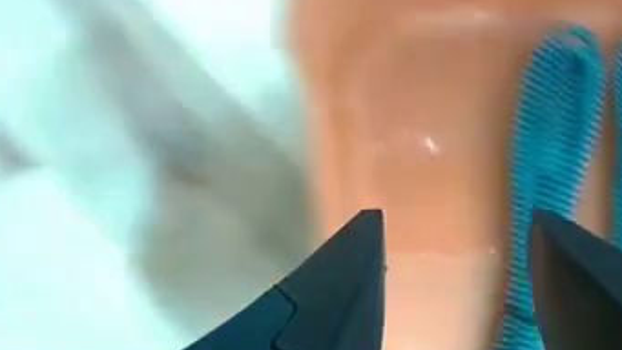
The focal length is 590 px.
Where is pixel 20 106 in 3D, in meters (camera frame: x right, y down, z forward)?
(-0.083, -0.020, 0.188)

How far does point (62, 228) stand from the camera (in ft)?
0.62

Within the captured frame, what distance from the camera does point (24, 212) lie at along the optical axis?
7.48 inches

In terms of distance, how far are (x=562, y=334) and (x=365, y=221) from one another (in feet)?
0.12

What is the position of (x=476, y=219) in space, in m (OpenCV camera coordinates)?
(0.054, 0.014, 0.187)

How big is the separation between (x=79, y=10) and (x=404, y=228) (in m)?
0.12

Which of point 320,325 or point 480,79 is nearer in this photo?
point 320,325

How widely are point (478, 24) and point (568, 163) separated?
2.07 inches

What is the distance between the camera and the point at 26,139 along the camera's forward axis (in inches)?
7.42

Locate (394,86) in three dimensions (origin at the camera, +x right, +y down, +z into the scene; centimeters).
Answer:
(2.7, -2.8, 18.5)

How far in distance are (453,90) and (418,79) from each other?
0.01 m

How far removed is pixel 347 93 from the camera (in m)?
0.18

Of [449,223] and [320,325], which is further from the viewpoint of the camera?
[449,223]

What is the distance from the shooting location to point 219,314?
19.2 cm

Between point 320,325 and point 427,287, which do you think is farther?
point 427,287

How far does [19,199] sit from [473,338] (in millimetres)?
144

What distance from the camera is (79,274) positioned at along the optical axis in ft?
0.63

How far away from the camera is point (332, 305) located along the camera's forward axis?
0.235 ft

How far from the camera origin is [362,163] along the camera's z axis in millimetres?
187

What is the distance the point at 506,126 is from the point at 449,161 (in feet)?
0.07

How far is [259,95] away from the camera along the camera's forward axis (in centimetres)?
18.7
